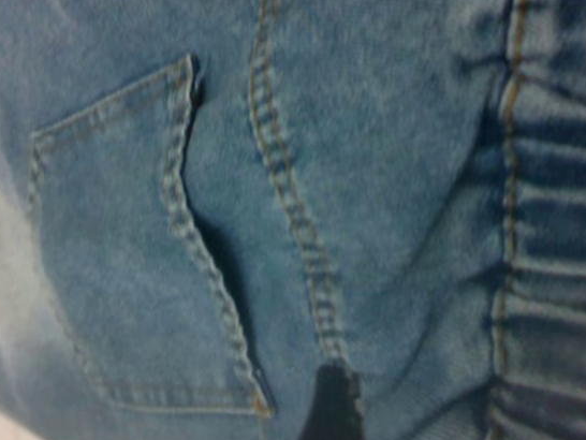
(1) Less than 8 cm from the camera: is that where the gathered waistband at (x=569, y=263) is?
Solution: No.
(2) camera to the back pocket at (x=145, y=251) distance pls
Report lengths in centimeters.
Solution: 21.3
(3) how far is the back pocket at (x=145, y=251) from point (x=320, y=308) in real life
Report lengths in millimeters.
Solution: 76
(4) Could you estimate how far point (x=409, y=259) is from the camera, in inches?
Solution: 5.5
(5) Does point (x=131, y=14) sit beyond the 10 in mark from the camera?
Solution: No.
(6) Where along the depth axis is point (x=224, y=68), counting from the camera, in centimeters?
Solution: 16.8
